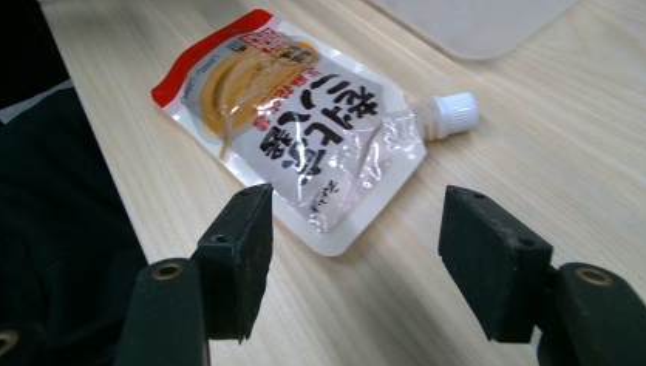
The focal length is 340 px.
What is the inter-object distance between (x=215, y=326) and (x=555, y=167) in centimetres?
14.8

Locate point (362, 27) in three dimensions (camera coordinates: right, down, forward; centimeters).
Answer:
(2.4, -9.7, 20.8)

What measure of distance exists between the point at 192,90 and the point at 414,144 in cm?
13.0

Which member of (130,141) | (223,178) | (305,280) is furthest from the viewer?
(130,141)

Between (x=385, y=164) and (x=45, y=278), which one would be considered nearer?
(x=385, y=164)

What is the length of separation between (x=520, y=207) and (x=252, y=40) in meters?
0.17

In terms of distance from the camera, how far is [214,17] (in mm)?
247

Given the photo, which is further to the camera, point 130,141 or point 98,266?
point 98,266

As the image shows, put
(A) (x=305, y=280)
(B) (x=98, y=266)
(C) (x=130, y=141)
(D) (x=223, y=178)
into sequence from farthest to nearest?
(B) (x=98, y=266) > (C) (x=130, y=141) > (D) (x=223, y=178) > (A) (x=305, y=280)

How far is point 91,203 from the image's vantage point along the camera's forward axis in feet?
0.91

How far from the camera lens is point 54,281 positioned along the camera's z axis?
0.22 m

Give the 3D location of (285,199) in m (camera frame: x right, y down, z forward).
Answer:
(-0.017, 0.008, 0.154)

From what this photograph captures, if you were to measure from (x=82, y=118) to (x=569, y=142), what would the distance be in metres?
0.35

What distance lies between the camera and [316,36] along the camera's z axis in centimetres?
21.2

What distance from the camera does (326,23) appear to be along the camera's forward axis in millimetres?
216

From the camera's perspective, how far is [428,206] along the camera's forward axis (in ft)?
0.48

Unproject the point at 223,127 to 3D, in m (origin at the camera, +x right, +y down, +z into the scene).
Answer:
(-0.052, -0.029, 0.176)

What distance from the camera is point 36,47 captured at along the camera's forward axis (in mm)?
925

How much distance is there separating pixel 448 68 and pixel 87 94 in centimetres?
24.2

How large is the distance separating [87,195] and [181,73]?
0.15m

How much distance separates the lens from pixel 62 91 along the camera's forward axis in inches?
12.32

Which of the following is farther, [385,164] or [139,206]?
[139,206]

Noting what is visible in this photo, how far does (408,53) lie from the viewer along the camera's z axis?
0.19 m
